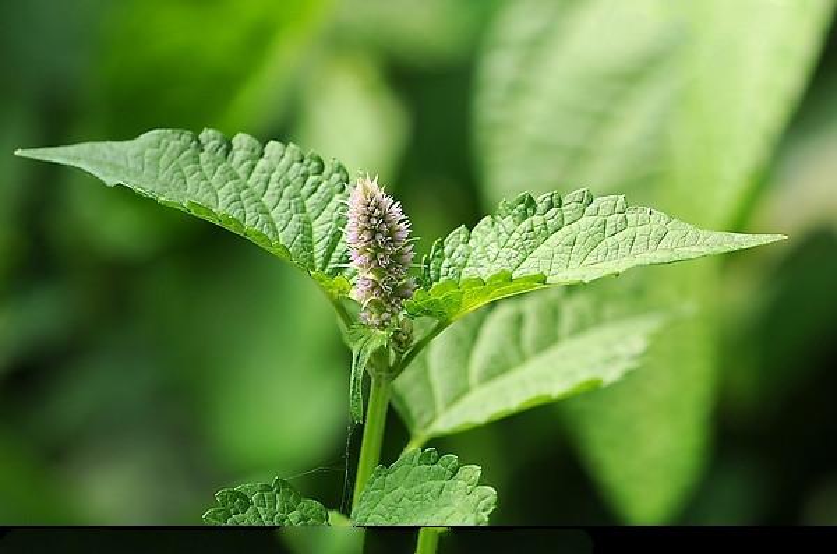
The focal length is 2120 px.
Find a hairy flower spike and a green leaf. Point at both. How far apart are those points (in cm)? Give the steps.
Hairy flower spike: at (378, 253), depth: about 37.4 cm
Green leaf: at (555, 250), depth: about 39.2 cm
Difference in the image plane: about 3.2 cm
Depth difference = 39.2 - 37.4 = 1.8 cm
Total distance = sqrt(difference in the image plane^2 + depth difference^2) = sqrt(3.2^2 + 1.8^2) = 3.7 cm
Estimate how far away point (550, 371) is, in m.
0.486
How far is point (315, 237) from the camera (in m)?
0.409
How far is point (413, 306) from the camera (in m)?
0.387
